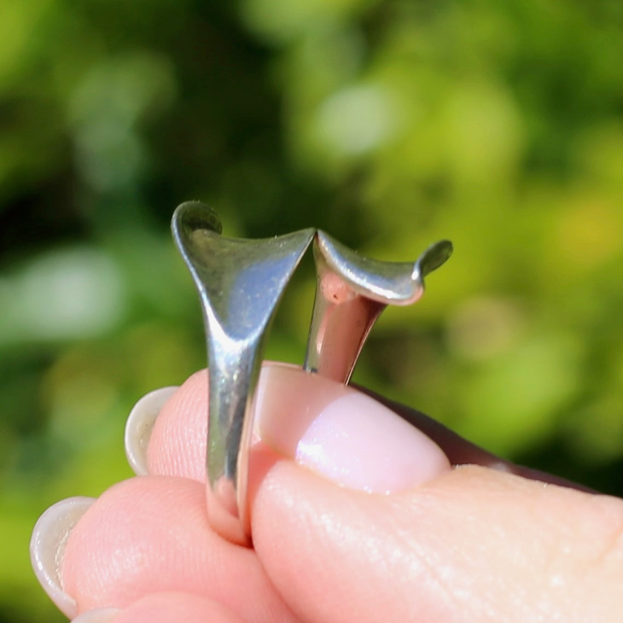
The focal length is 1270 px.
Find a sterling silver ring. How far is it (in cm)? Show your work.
Pixel: (251, 313)
Edge pixels: (209, 518), (323, 233)
Apparent span = sqrt((323 - 209)**2 + (518 - 233)**2) = 307 px
True span ~ 2.3 cm
Depth = focal length * true span / apparent span = 1270 * 2.3 / 307 = 9.5 cm
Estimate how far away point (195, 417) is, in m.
0.11
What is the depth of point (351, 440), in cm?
9.7
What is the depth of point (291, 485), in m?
0.10
